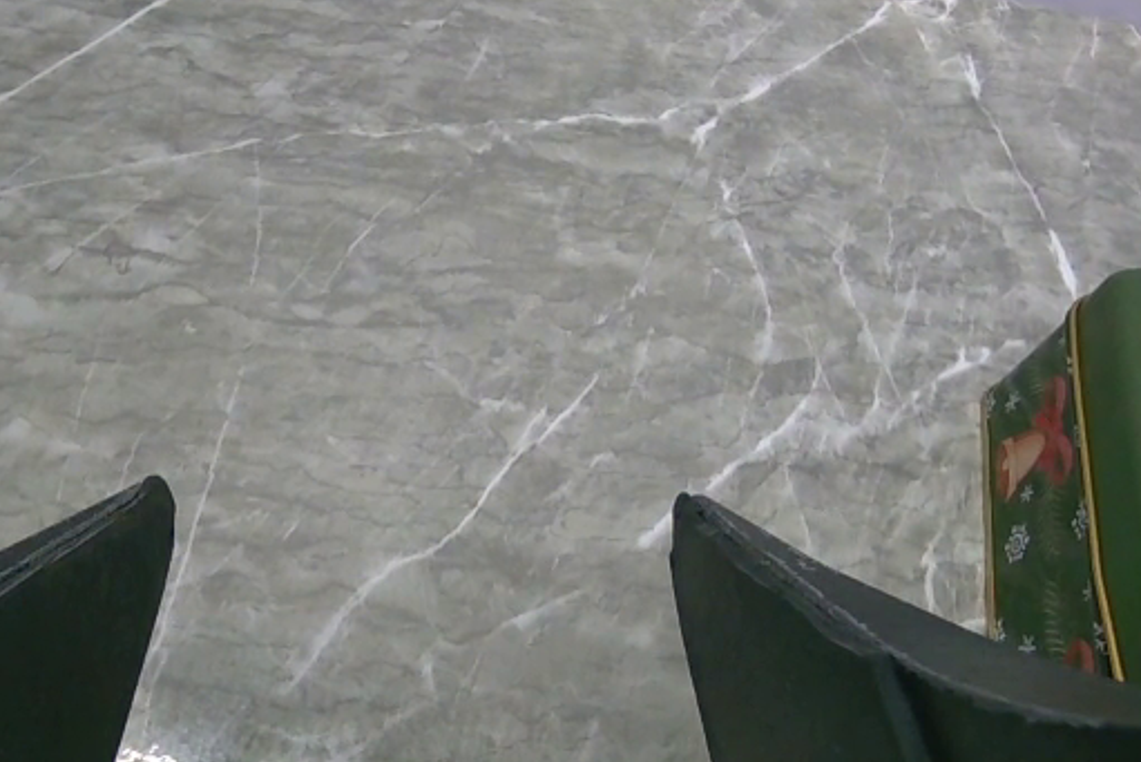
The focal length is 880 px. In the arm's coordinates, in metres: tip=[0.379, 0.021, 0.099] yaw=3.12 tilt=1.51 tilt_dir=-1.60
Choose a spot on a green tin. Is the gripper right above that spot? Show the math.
Green tin: at (1077, 512)
Where the gripper would land: (390, 674)
Error right in the picture ≈ 0.169 m
Error up in the picture ≈ 0.035 m
Picture right, in the arm's axes = (cos(yaw), sin(yaw)) = (cos(3.12), sin(3.12)) = (-1.000, 0.022)
Picture up, in the arm's axes = (-sin(yaw), cos(yaw)) = (-0.022, -1.000)
Move = error right × picture right + error up × picture up = 0.169 × (-1.000, 0.022) + 0.035 × (-0.022, -1.000) = (-0.170, -0.031) m
Target = tip + move = (0.379, 0.021) + (-0.170, -0.031) = (0.209, -0.010) m
Distance to move = √((-0.170)² + (-0.031)²) = 0.173 m
Lined up (within 0.02 m)? 0.173 ≥ 0.02, so no
